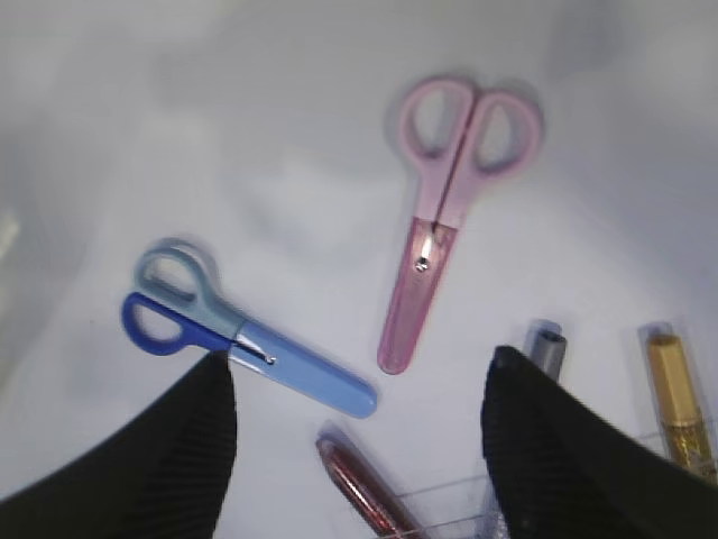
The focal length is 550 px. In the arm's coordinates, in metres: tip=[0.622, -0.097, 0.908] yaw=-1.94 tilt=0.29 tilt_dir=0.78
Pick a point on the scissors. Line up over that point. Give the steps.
Scissors: pixel (452, 176)
Going straight down, the gripper lands at: (419, 235)
Gap right in the picture ≈ 0.012 m
Gap up in the picture ≈ 0.023 m
Picture right, in the arm's axes = (cos(yaw), sin(yaw)) = (cos(-1.94), sin(-1.94)) = (-0.361, -0.933)
Picture up, in the arm's axes = (-sin(yaw), cos(yaw)) = (0.933, -0.361)
Move = gap right × picture right + gap up × picture up = 0.012 × (-0.361, -0.933) + 0.023 × (0.933, -0.361) = (0.017, -0.019) m
Goal = tip + move = (0.622, -0.097) + (0.017, -0.019) = (0.639, -0.116) m
Length of the move = √(0.017² + (-0.019)²) = 0.025 m
Already lined up (within 0.02 m)? 0.025 ≥ 0.02, so no
